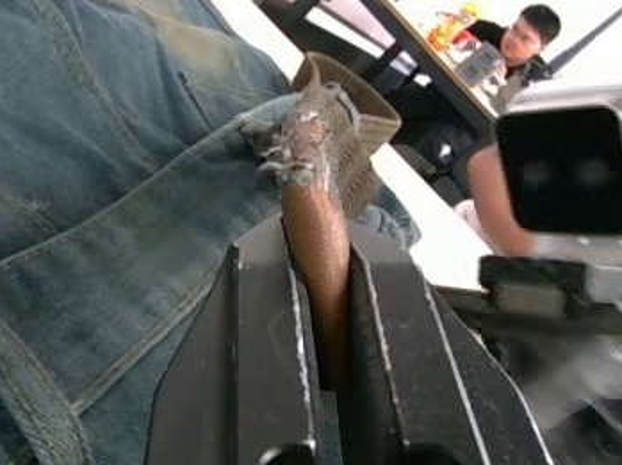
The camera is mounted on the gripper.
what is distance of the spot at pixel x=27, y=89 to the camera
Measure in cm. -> 24.8
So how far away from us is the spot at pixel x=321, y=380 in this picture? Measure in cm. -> 8.0
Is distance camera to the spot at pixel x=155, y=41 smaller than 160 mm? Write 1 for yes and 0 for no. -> 0
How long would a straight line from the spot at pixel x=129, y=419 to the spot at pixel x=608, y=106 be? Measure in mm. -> 154
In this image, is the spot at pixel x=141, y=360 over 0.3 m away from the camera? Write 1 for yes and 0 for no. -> 0
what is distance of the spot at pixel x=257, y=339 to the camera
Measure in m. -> 0.070
